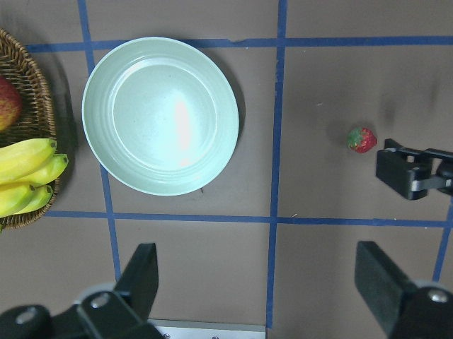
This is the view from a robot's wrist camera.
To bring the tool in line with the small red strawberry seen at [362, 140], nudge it right.
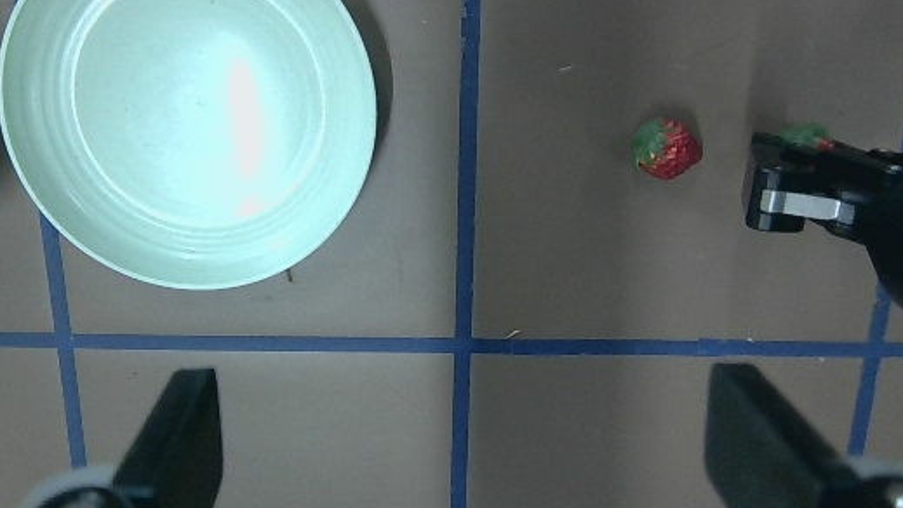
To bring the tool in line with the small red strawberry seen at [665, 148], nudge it right.
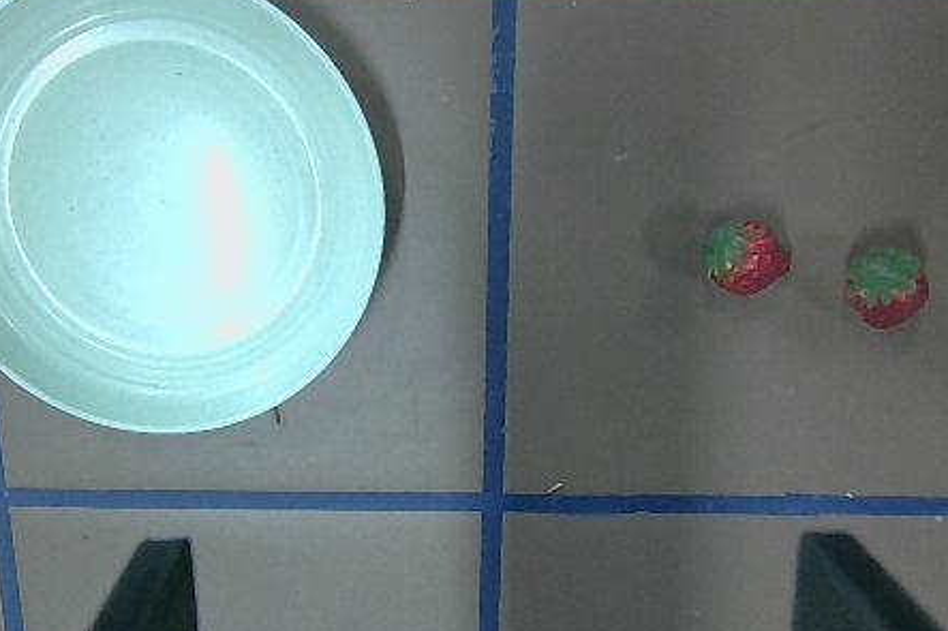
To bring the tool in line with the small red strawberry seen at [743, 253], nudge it right.
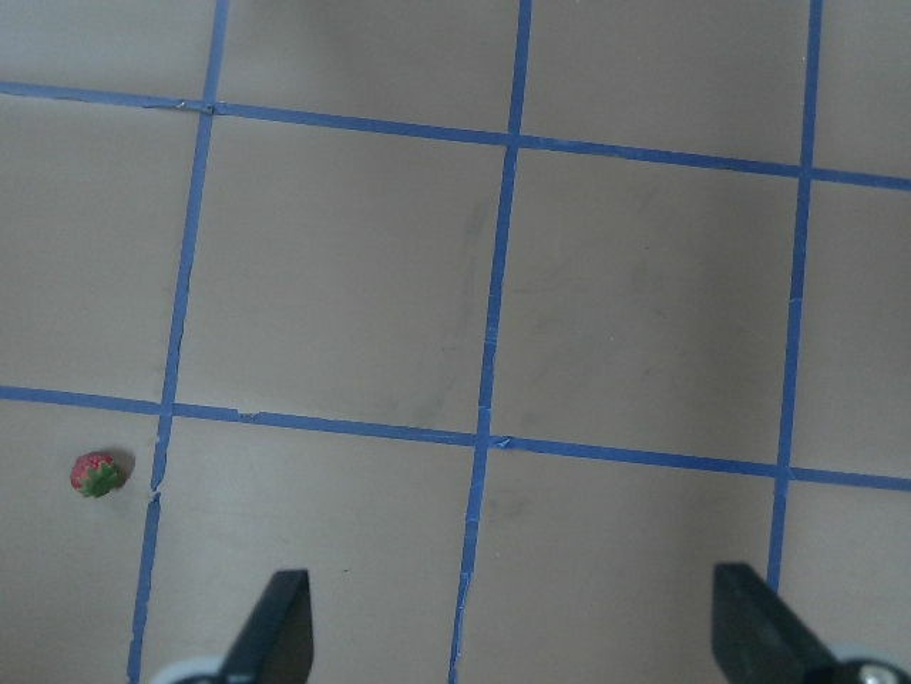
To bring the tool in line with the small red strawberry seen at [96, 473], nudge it left.
